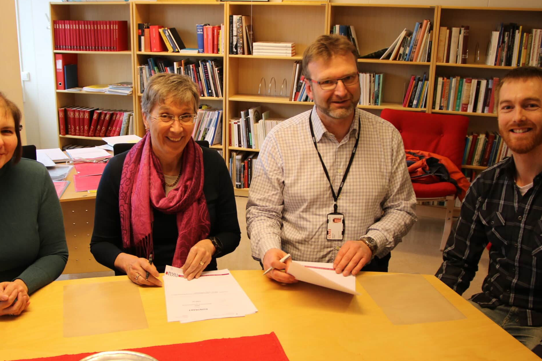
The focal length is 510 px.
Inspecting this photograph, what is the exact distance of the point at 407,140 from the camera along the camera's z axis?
4.26 m

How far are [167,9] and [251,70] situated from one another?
3.35 ft

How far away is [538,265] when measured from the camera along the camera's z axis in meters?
1.70

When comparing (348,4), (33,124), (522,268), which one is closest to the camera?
(522,268)

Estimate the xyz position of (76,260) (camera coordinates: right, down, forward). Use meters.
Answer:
(-1.04, 0.43, 2.66)

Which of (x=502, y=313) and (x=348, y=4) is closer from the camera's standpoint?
(x=502, y=313)

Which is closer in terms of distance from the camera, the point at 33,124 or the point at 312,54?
the point at 312,54

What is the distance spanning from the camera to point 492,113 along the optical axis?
4264mm

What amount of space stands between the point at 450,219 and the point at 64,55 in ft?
12.9

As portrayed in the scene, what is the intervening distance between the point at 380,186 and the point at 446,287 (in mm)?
479

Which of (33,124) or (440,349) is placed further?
(33,124)

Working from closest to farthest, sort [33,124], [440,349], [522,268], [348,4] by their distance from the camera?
[440,349], [522,268], [348,4], [33,124]

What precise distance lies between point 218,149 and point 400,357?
12.8 feet

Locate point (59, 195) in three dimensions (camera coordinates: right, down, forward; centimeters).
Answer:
(-104, 7, 243)

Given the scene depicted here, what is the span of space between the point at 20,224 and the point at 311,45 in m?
1.21

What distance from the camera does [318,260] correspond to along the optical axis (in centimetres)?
198

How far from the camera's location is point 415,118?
167 inches

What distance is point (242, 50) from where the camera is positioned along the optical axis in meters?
4.63

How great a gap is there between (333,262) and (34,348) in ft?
3.03

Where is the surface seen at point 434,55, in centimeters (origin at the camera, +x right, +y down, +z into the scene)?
(134, -103, 429)

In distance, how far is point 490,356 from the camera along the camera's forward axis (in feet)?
4.15

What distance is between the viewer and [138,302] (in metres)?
1.42

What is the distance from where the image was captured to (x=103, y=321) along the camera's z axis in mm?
1308
